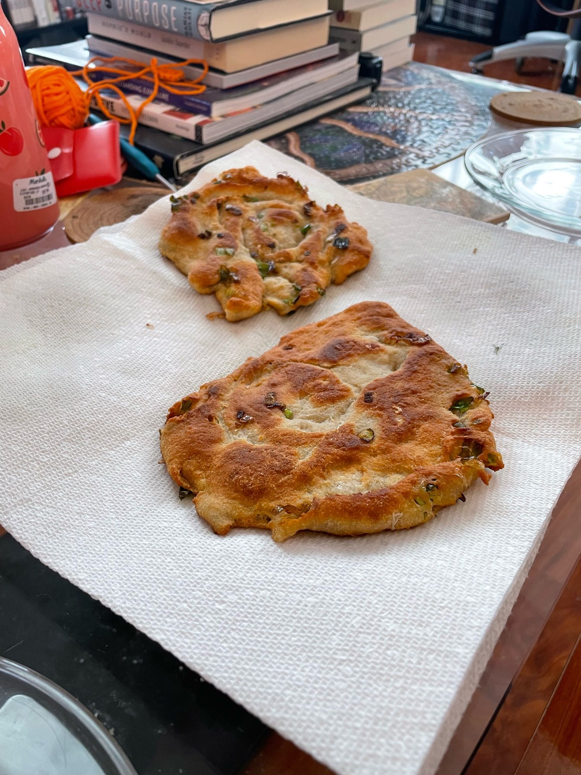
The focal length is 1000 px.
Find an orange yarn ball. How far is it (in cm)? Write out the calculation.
Location: (77, 101)
Edge pixels: (32, 98), (204, 75)
Apparent size = √((204 - 32)² + (98 - 75)²) = 174 px
Actual size ≈ 12.9 cm
Distance = focal length · actual size / apparent size = 1000 · 12.9 / 174 = 74.1 cm
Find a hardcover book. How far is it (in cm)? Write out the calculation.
Location: (221, 50)
Edge pixels: (91, 34), (326, 43)
Apparent size = √((326 - 91)² + (43 - 34)²) = 235 px
Actual size ≈ 18.2 cm
Distance = focal length · actual size / apparent size = 1000 · 18.2 / 235 = 77.4 cm
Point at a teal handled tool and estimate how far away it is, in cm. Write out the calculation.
Location: (137, 158)
Edge pixels: (89, 114), (174, 190)
Apparent size = √((174 - 89)² + (190 - 114)²) = 114 px
Actual size ≈ 8.4 cm
Distance = focal length · actual size / apparent size = 1000 · 8.4 / 114 = 73.7 cm
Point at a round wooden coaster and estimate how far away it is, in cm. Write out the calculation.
Location: (108, 209)
Edge pixels: (64, 228), (165, 188)
Apparent size = √((165 - 64)² + (228 - 188)²) = 109 px
Actual size ≈ 7.7 cm
Distance = focal length · actual size / apparent size = 1000 · 7.7 / 109 = 70.6 cm
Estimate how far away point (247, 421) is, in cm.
54.0
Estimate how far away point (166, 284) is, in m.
0.63
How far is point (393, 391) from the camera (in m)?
0.55
